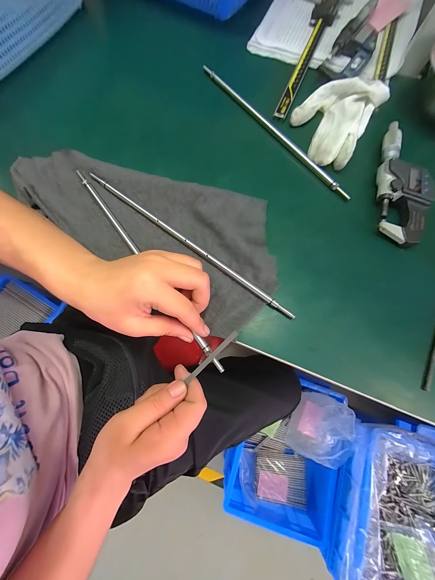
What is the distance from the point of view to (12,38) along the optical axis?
0.28 metres

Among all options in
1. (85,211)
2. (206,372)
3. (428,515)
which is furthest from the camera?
(428,515)

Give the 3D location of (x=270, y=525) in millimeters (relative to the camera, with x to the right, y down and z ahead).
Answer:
(144, 642, 573)

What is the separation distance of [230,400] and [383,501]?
59.1cm

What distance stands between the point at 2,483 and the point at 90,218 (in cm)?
24.5

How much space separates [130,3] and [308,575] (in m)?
2.10

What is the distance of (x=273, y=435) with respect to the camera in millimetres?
700

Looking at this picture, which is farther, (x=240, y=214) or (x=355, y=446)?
(x=355, y=446)

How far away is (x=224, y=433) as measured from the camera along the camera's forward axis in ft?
1.21

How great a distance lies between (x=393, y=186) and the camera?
0.22 meters

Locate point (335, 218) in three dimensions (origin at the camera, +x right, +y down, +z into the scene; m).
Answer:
(0.139, -0.084, 0.247)

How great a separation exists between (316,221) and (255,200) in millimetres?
77

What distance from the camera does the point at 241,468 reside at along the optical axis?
66.8 centimetres

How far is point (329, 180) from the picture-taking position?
24.9 cm

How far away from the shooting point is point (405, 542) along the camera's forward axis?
52.1 centimetres

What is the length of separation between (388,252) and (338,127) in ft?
0.57

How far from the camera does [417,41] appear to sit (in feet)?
0.88

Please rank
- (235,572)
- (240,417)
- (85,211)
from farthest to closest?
(235,572) > (240,417) > (85,211)

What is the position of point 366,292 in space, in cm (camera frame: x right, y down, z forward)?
(15.5, 0.2, 21.8)

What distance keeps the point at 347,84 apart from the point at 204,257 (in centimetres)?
28.6

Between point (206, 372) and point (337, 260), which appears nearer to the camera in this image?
point (337, 260)

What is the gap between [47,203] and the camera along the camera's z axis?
23.5 cm

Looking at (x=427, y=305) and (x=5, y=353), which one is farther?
(x=5, y=353)
